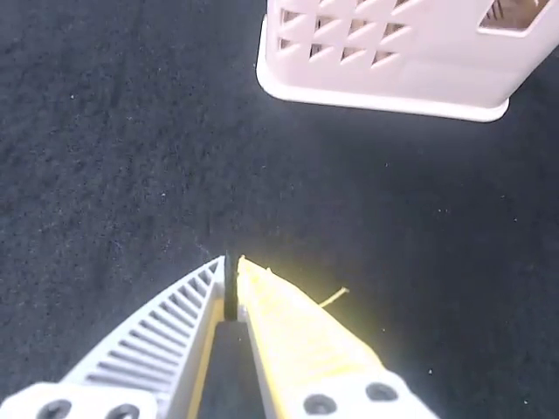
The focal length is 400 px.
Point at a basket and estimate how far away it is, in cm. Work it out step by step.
Location: (393, 61)
Opposite edges: (257, 61), (541, 61)
Size in pixels = 541 − 257 = 284 px
Physical size ≈ 14.7 cm
Distance from the camera = focal length × physical size / size in pixels = 400 × 14.7 / 284 = 20.7 cm
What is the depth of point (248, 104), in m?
0.22
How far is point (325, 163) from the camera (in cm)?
20.8
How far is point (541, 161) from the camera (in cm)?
22.0
